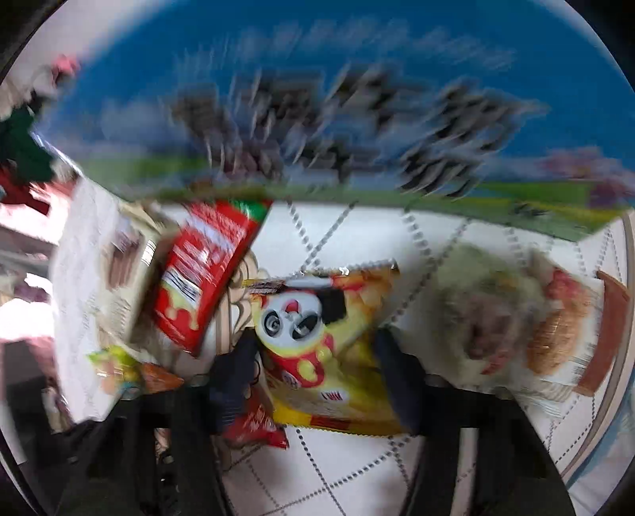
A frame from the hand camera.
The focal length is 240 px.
Can you tell me which is farther away, the surface at (496, 183) or the surface at (159, 244)?
[a] the surface at (496, 183)
[b] the surface at (159, 244)
b
Which is further into the scene, the surface at (202, 460) or the surface at (133, 156)?
[a] the surface at (202, 460)
[b] the surface at (133, 156)
b
Taking 4 centimeters as the threshold, is the surface at (448, 172) beyond it from the camera?
[a] No
[b] Yes
b
Depth to the surface at (305, 369), please.
[a] 2 centimeters
[b] 10 centimeters
[c] 3 centimeters
[d] 6 centimeters
b
Need depth of the surface at (182, 183) from the camera.
[a] 25 centimeters
[b] 7 centimeters
[c] 13 centimeters
c
From the surface at (182, 183), how far is the surface at (159, 244)?
[a] 4 centimeters
[b] 2 centimeters
a
